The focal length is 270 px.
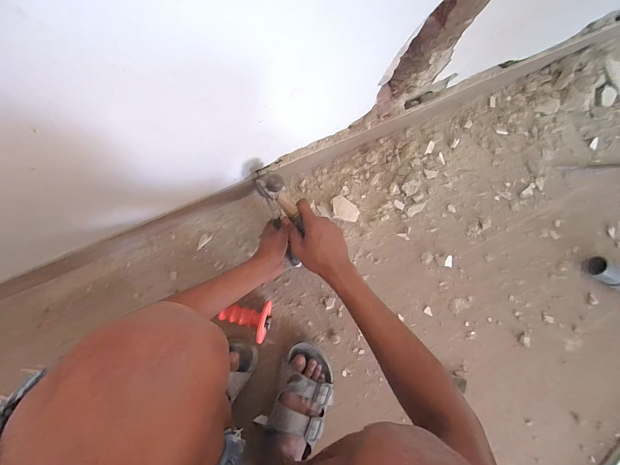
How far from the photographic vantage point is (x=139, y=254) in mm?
536

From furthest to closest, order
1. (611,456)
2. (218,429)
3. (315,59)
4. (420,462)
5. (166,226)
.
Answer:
1. (611,456)
2. (166,226)
3. (315,59)
4. (218,429)
5. (420,462)

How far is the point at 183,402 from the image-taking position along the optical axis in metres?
0.147

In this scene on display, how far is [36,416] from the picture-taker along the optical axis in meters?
0.126

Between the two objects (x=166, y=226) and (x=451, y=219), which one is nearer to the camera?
(x=166, y=226)

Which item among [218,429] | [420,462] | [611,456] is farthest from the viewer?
[611,456]

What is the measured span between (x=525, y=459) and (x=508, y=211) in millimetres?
551

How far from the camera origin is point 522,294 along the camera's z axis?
640 millimetres

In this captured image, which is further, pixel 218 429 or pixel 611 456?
pixel 611 456

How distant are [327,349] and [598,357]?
0.652 m

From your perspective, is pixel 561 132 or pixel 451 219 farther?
pixel 561 132

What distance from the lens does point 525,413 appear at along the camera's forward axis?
0.612m

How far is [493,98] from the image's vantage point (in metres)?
0.691

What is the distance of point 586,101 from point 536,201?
307 mm

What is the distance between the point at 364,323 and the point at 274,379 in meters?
0.263

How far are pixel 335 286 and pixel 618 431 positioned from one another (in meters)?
0.776

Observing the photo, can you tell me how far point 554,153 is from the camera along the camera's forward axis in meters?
0.693

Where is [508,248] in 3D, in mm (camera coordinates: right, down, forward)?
(469, 38, 643)

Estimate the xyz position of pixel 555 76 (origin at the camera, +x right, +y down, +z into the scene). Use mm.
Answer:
(626, -398, 693)

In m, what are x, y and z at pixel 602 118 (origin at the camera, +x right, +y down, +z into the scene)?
(0.775, -0.304, 0.722)

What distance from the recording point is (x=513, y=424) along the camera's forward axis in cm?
61.2

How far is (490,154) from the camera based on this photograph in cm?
67.4

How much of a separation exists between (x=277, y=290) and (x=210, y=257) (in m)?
0.154
